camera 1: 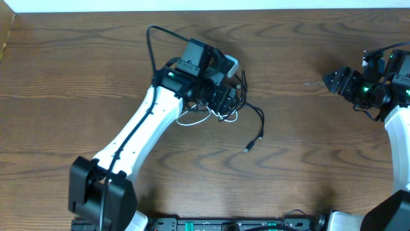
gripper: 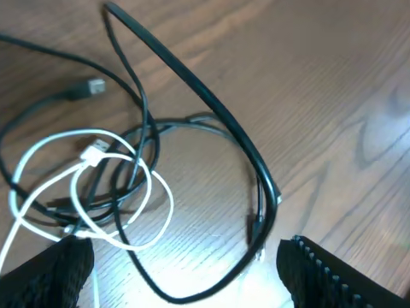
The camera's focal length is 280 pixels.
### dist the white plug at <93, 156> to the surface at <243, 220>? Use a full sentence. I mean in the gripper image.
Taking depth into account, the white plug at <93, 156> and the surface at <243, 220> are 16 centimetres apart.

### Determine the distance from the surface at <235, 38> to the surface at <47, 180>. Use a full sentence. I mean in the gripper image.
The straight-line distance between the surface at <235, 38> and the surface at <47, 180> is 23 centimetres.

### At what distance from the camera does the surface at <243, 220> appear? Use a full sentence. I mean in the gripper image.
The z-distance from the camera to the surface at <243, 220> is 29 centimetres.

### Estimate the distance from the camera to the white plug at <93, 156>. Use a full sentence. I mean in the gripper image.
The camera's distance to the white plug at <93, 156> comes out to 22 centimetres.

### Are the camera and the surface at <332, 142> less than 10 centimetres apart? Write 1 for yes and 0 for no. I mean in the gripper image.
0

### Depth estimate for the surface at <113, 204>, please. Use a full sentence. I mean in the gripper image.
The camera sees the surface at <113, 204> at a depth of 24 centimetres.

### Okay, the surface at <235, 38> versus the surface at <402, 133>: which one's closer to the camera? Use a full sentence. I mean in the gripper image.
Between the surface at <235, 38> and the surface at <402, 133>, the one closer to the camera is the surface at <235, 38>.

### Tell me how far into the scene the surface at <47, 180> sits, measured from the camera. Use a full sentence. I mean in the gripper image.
The camera sees the surface at <47, 180> at a depth of 22 centimetres.

